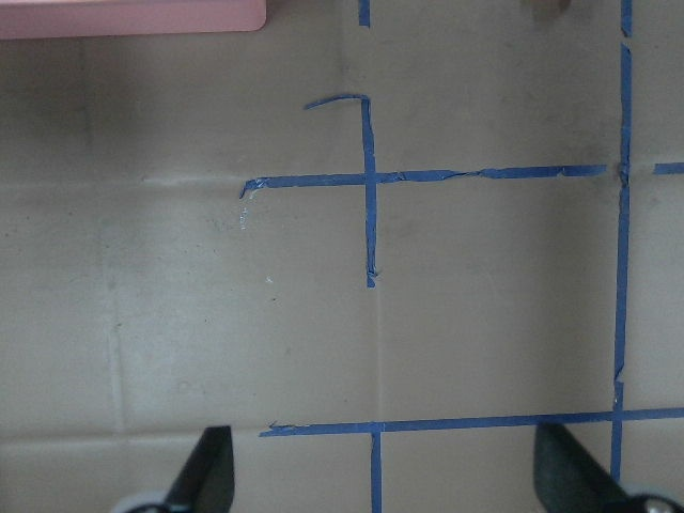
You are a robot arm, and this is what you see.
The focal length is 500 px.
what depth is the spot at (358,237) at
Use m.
approx. 0.465 m

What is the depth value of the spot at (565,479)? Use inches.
approx. 4.9 in

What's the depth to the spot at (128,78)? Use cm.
approx. 44.5 cm

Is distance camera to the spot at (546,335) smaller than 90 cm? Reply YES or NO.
YES

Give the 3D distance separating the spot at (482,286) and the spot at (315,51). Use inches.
approx. 10.5 in

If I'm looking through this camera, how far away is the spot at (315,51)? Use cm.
approx. 44.6 cm

